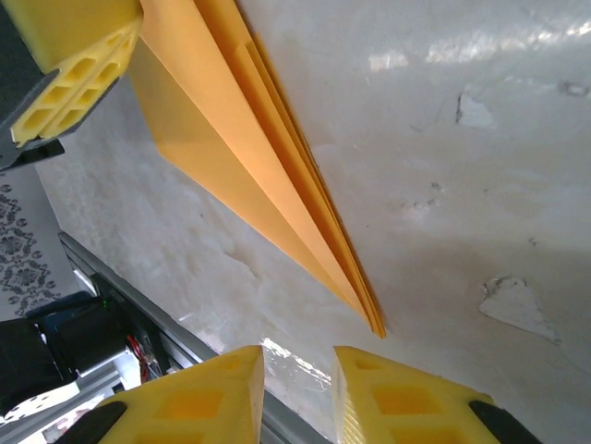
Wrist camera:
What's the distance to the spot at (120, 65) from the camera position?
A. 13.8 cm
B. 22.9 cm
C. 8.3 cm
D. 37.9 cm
A
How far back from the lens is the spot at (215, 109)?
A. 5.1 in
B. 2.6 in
A
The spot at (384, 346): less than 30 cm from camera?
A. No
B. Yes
B
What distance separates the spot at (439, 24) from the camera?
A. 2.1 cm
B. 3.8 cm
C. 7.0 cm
C
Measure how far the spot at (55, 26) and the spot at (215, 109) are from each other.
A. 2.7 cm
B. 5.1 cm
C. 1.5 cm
B
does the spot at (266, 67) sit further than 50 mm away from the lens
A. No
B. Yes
B
